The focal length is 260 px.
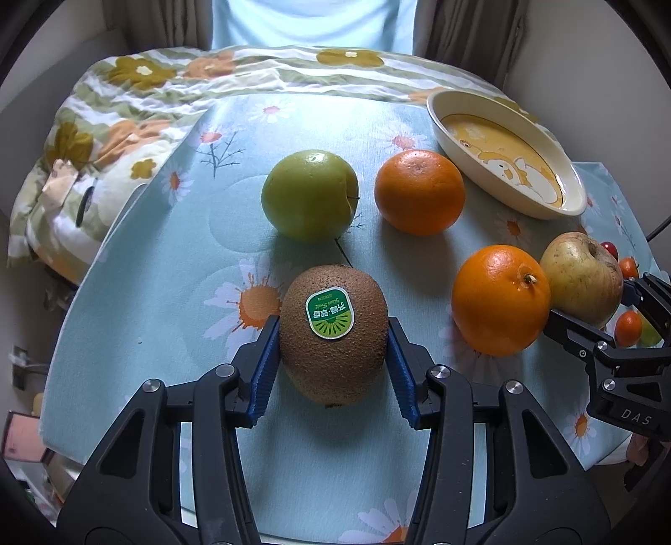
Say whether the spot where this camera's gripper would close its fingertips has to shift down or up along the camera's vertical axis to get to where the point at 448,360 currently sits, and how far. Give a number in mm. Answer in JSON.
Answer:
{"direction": "down", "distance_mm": 22}

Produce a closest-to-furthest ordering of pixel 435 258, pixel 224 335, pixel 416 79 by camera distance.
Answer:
pixel 224 335 → pixel 435 258 → pixel 416 79

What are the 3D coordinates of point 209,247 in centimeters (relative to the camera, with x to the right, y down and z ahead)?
(-8.0, -0.6, 15.3)

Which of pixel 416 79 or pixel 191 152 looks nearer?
pixel 191 152

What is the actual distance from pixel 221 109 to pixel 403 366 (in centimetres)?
29.9

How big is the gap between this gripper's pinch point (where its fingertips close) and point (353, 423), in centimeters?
5.3

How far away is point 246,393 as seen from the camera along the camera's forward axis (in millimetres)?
68

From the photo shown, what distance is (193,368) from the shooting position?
114mm

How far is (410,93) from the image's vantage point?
0.67 m

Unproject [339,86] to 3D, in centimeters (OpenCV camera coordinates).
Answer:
(1.5, -50.5, 65.3)

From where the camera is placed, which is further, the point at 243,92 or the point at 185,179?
the point at 243,92

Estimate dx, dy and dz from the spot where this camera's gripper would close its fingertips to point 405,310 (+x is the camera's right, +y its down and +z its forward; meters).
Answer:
(0.040, -0.004, 0.008)

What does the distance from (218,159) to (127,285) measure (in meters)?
0.13

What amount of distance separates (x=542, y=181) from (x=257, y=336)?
306 millimetres

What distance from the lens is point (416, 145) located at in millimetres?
219

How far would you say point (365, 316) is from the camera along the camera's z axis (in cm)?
9.5

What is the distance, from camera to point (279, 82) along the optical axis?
66.0cm

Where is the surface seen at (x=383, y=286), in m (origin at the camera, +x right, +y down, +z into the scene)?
(0.028, 0.018, 0.145)

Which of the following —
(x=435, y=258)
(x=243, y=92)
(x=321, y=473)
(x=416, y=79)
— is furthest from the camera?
(x=416, y=79)

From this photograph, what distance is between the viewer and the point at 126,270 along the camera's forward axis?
0.12 m

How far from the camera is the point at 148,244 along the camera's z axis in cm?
14.5

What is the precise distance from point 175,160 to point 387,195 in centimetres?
16.8

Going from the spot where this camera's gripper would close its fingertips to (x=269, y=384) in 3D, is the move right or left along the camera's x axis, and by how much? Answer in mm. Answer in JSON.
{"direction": "left", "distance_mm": 24}

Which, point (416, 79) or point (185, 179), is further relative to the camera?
point (416, 79)

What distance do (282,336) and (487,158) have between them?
24.4 cm

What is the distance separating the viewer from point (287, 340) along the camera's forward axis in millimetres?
97

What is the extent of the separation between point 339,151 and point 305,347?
0.17m
